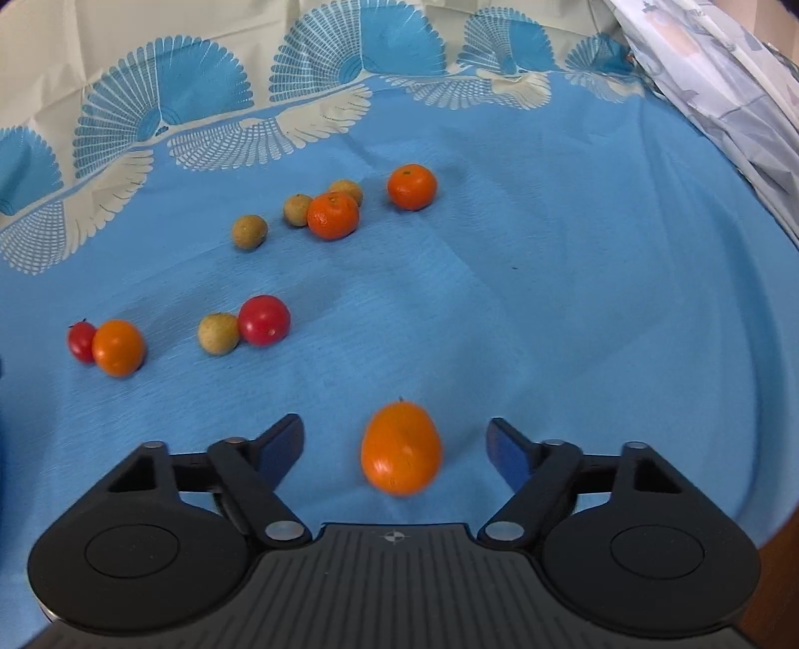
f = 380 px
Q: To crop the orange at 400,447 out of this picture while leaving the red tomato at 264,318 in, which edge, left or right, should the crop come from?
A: right
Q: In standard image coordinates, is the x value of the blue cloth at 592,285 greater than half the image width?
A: yes
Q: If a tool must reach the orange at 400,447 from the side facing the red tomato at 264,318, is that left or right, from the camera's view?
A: left
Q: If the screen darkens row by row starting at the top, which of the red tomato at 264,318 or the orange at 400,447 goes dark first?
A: the red tomato
